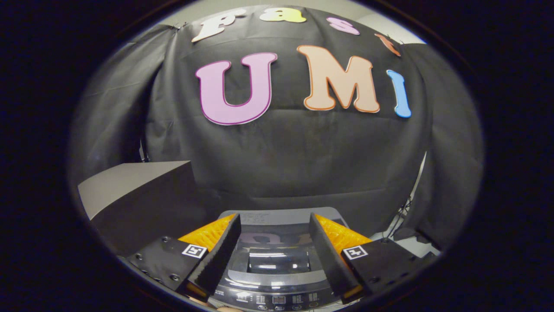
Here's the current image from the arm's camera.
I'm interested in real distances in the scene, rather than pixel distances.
Q: I'd like to know the distance between the spot at pixel column 339, row 218 and the spot at pixel column 383, row 166.
A: approximately 15.7 inches
Q: camera to the spot at pixel column 282, row 206 distance pls
A: approximately 22.6 inches
Q: What's the camera depth reading for the spot at pixel column 188, row 107?
A: approximately 16.4 inches
Q: Need the camera-distance difference: the spot at pixel column 232, row 155 minus the spot at pixel column 339, row 218.
A: approximately 5.2 inches
Q: What's the distance to the spot at pixel column 301, row 171 from the camera position?
A: approximately 20.7 inches
Q: Distance of the spot at pixel column 188, row 107 relative to the spot at pixel column 301, row 171?
A: approximately 20.5 inches
Q: I'm wondering how far the spot at pixel column 204, row 188 is from the spot at pixel column 282, row 206.
A: approximately 13.6 inches
Q: What's the camera's distance to the spot at pixel column 204, row 188?
A: approximately 21.0 inches
